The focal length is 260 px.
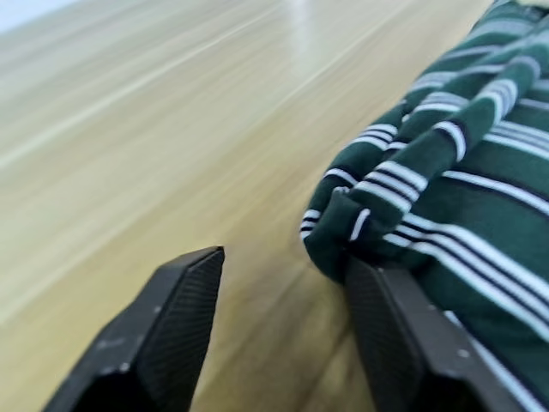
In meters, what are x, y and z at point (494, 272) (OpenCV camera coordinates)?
(0.065, 0.014, 0.077)

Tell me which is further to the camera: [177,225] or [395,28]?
[395,28]

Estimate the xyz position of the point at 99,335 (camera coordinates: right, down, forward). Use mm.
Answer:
(-38, 24, 55)

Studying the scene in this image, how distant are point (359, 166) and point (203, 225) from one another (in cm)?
7.6

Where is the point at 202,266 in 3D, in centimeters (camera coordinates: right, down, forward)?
(-2.2, 1.3, 7.8)

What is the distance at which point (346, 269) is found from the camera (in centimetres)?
8.8

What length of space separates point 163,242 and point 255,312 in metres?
0.056

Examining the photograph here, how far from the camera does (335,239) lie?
8.5cm

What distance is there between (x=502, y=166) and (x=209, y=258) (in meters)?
0.099

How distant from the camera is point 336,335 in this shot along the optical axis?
3.63 inches

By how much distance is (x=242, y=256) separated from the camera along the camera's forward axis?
0.113 m

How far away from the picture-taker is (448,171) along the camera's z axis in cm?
8.9

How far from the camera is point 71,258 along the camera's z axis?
12.1 centimetres

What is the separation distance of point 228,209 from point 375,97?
0.123m

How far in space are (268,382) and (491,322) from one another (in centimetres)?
7.0

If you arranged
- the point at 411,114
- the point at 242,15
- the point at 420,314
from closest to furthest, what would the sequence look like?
the point at 420,314
the point at 411,114
the point at 242,15

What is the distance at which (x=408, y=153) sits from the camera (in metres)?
0.088

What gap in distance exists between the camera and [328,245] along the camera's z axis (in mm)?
87

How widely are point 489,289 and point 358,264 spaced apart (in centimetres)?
3.9

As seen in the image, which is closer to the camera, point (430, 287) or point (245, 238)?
point (430, 287)

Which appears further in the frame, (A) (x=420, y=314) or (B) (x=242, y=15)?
(B) (x=242, y=15)

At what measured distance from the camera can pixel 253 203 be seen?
0.129 m

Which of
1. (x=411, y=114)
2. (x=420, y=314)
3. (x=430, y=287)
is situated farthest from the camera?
(x=411, y=114)
